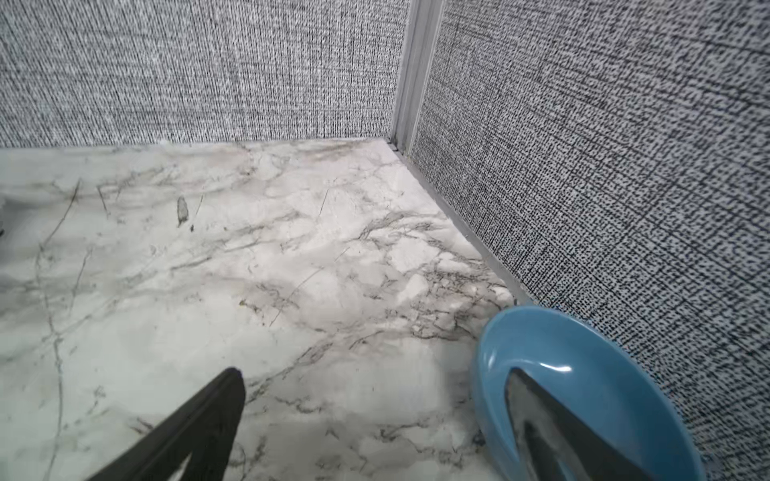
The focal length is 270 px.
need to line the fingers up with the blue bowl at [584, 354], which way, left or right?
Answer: Right!
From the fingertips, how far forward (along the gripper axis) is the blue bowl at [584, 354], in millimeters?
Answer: 82 mm.
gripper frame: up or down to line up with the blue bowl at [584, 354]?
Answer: Down.
